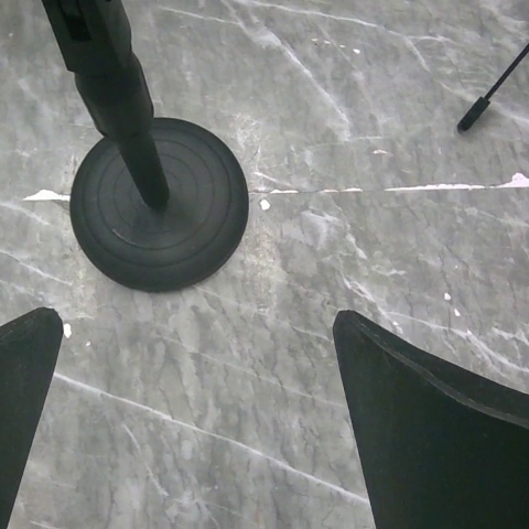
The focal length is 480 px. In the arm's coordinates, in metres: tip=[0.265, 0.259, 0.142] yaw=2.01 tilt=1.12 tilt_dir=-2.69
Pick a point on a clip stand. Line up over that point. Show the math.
Clip stand: at (159, 195)
Where the gripper would land: (209, 352)
Offset right in the image ≈ -0.028 m
Offset up in the image ≈ 0.085 m
Image right, in the arm's axes = (cos(yaw), sin(yaw)) = (cos(2.01), sin(2.01)) = (-0.425, 0.905)
Image up, in the arm's axes = (-sin(yaw), cos(yaw)) = (-0.905, -0.425)
Move = offset right × image right + offset up × image up = -0.028 × (-0.425, 0.905) + 0.085 × (-0.905, -0.425) = (-0.065, -0.061) m
Goal = tip + move = (0.265, 0.259) + (-0.065, -0.061) = (0.200, 0.198) m
Length of the move = √((-0.065)² + (-0.061)²) = 0.089 m
Lined up before moving (within 0.02 m)? 0.089 ≥ 0.02, so no
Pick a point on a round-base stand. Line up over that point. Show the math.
Round-base stand: at (159, 250)
Where the gripper would land: (209, 352)
Offset right in the image ≈ -0.030 m
Offset up in the image ≈ 0.058 m
Image right, in the arm's axes = (cos(yaw), sin(yaw)) = (cos(2.01), sin(2.01)) = (-0.425, 0.905)
Image up, in the arm's axes = (-sin(yaw), cos(yaw)) = (-0.905, -0.425)
Move = offset right × image right + offset up × image up = -0.030 × (-0.425, 0.905) + 0.058 × (-0.905, -0.425) = (-0.040, -0.052) m
Goal = tip + move = (0.265, 0.259) + (-0.040, -0.052) = (0.225, 0.207) m
Length of the move = √((-0.040)² + (-0.052)²) = 0.066 m
Lined up before moving (within 0.02 m)? 0.066 ≥ 0.02, so no
